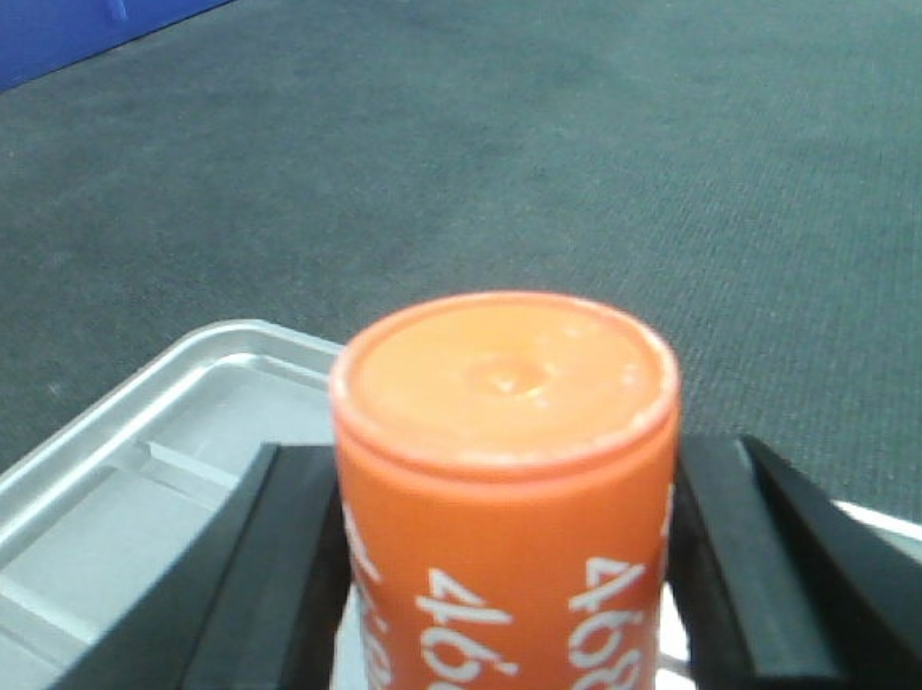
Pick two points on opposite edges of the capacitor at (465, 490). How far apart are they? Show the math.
True span ≈ 3.5 cm
Edge pixels: (341, 490), (672, 490)
Apparent span = 672 - 341 = 331 px
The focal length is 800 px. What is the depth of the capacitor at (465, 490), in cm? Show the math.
Distance from the camera = focal length * true span / apparent span = 800 * 3.5 / 331 = 8.5 cm
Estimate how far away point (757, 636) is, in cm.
7.1
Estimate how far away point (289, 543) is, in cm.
8.3
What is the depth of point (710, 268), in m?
0.27
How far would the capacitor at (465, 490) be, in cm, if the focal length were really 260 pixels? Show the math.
Distance from the camera = focal length * true span / apparent span = 260 * 3.5 / 331 = 2.7 cm
